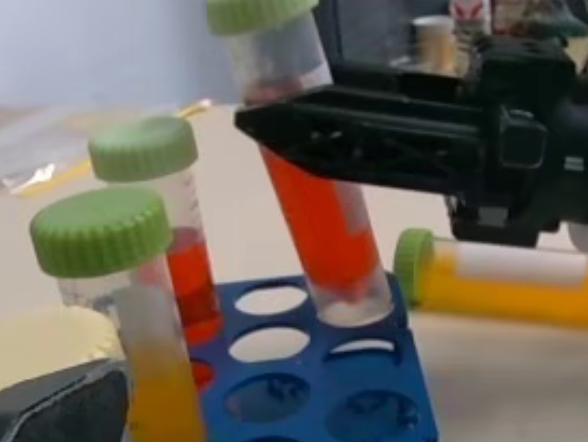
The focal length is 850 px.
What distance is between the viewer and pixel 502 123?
243 mm

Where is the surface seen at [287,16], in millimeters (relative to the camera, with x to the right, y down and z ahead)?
(-1, -59, 255)

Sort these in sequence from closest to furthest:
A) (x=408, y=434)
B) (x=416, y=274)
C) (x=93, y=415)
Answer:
(x=93, y=415) → (x=408, y=434) → (x=416, y=274)

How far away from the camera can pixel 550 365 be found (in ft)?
1.088

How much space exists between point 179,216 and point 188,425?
7.9 cm

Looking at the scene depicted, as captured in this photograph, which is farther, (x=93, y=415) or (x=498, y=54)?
(x=498, y=54)

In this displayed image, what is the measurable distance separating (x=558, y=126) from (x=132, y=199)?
126 millimetres

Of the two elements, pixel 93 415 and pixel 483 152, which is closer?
pixel 93 415

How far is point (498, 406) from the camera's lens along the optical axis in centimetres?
30.9

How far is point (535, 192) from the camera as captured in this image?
25.8cm

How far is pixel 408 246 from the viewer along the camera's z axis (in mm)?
387

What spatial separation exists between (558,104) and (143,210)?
127mm

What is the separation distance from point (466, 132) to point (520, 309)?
0.145 m

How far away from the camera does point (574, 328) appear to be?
14.01 inches

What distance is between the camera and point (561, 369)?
32.7 cm

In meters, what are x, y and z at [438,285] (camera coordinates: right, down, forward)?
(0.065, 0.029, 0.382)

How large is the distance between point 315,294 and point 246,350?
0.031 m

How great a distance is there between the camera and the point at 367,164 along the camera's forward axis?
25.6 cm

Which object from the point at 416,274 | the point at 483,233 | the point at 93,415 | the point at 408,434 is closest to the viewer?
the point at 93,415

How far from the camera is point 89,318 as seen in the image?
160 mm

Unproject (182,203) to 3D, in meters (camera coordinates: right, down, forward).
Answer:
(-0.036, -0.005, 0.286)

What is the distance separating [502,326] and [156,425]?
0.617ft

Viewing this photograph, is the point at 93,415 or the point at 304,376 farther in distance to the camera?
the point at 304,376
